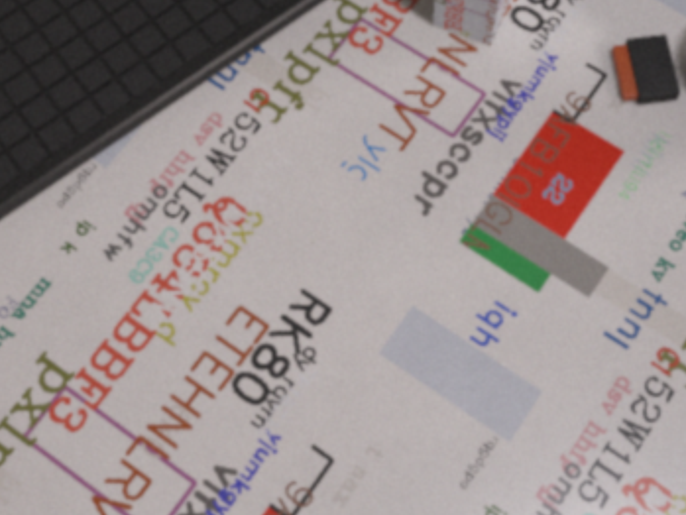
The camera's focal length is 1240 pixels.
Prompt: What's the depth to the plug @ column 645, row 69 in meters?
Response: About 0.721 metres.

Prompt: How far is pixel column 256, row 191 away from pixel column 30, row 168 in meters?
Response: About 0.129 metres.

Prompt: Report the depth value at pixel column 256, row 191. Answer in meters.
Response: About 0.716 metres.

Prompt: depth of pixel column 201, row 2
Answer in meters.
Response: About 0.740 metres.

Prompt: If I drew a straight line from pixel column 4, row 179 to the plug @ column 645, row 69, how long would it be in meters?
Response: About 0.376 metres.

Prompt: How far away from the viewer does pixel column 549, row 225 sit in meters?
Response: About 0.702 metres.

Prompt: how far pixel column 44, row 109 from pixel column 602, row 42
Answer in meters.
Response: About 0.334 metres.

